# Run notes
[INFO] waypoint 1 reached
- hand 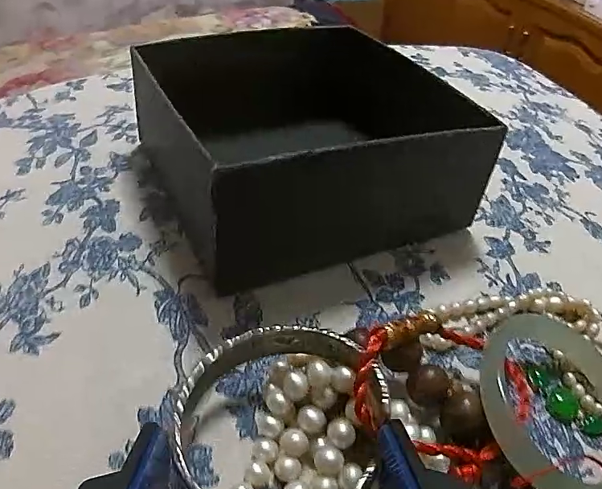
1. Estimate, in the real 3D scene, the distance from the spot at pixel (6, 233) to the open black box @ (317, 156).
I'd say 0.146 metres.
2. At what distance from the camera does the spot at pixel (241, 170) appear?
It's roughly 0.145 metres from the lens.
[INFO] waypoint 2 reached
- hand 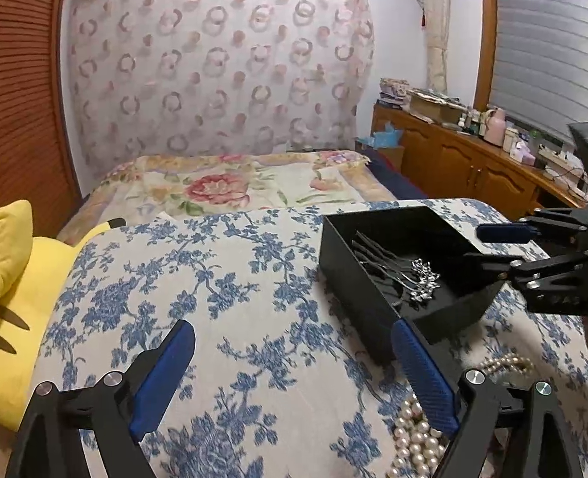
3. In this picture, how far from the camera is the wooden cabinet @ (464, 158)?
1.340 metres or so.
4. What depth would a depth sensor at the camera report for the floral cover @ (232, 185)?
Roughly 1.090 metres.
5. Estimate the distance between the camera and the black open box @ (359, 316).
It's about 0.203 metres away.
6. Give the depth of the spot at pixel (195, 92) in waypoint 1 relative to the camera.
About 0.249 metres.
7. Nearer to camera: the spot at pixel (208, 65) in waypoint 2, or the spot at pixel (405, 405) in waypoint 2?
Going with the spot at pixel (405, 405) in waypoint 2.
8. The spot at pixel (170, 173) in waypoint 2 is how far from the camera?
The camera is 1.150 metres from the spot at pixel (170, 173) in waypoint 2.
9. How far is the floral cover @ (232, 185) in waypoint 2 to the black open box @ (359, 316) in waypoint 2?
I'd say 0.978 metres.
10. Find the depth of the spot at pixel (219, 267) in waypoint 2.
The depth is 0.266 metres.
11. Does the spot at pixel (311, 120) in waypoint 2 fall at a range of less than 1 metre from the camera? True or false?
False.
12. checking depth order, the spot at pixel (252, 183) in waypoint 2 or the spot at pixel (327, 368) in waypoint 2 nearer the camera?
The spot at pixel (327, 368) in waypoint 2 is nearer the lens.
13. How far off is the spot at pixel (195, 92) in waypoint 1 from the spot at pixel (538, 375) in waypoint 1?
Estimated: 0.209 metres.
